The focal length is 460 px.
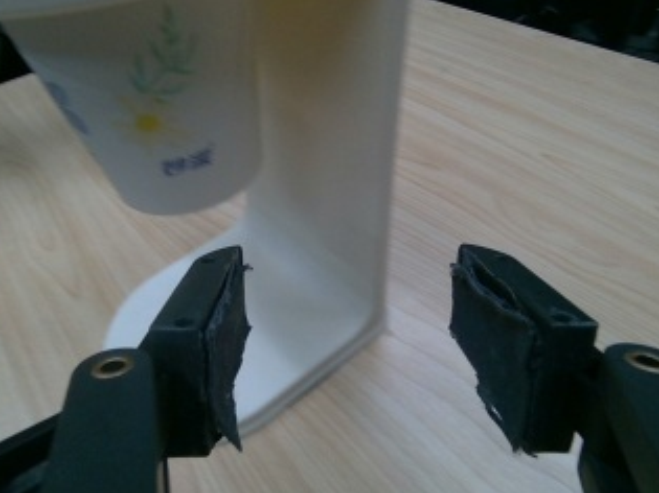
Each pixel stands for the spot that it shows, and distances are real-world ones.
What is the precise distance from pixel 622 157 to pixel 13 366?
0.387 metres

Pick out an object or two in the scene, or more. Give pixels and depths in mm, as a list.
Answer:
- lowest paper cup (153, 111): 115 mm

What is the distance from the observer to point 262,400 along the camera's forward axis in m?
0.193

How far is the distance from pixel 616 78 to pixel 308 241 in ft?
1.082

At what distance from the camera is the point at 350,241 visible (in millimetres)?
191

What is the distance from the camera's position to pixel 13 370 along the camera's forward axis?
217 mm

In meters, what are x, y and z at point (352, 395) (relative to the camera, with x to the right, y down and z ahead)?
(0.010, 0.067, 0.204)

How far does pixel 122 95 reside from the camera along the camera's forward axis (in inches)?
4.29

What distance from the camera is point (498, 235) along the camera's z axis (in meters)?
0.269

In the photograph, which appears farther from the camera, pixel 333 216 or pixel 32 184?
pixel 32 184

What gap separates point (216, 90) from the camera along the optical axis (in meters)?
0.120

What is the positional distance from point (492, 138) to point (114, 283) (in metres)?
0.273

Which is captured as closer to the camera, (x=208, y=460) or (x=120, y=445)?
(x=120, y=445)

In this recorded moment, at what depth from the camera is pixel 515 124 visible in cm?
34.5

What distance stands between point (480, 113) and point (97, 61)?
314mm

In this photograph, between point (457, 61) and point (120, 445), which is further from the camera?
point (457, 61)

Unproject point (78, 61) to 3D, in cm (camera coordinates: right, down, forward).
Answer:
(-5.8, -4.3, 10.1)

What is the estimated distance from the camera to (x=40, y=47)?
9.9 cm
